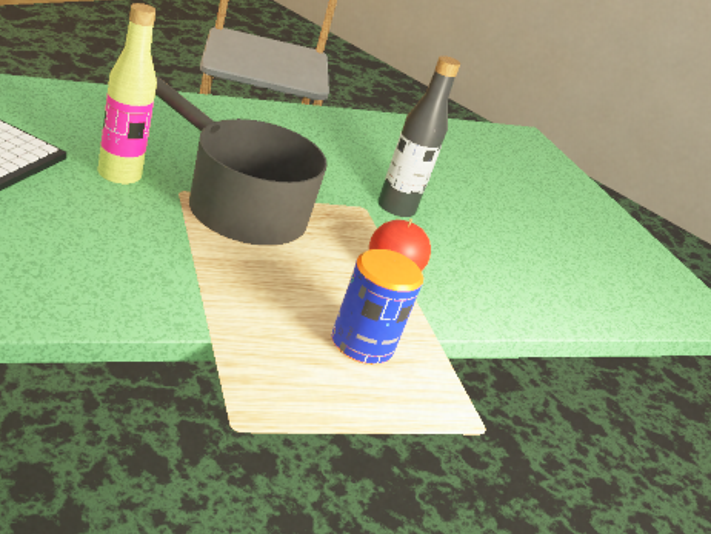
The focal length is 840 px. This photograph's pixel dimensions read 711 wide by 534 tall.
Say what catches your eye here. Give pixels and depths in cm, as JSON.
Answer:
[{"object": "bottle", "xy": [419, 143], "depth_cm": 118.1}, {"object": "pot", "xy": [243, 196], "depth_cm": 103.0}, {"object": "can", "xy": [376, 305], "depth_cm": 89.0}]

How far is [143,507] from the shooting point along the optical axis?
70.77 inches

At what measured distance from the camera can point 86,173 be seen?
110.0 centimetres

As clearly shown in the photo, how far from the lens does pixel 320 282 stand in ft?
3.424

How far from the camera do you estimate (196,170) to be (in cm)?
107.0

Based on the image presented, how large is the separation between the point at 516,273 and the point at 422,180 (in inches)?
7.23

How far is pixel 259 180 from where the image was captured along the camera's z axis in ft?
3.335

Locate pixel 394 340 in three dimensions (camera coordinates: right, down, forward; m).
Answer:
(0.042, 0.080, 0.928)

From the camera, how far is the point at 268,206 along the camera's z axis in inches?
40.97

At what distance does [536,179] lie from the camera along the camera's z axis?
1.492 metres

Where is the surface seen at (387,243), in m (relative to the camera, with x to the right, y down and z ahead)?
(0.039, -0.029, 1.055)

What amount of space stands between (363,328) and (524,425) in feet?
5.304

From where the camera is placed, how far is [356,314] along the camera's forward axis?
2.972 ft
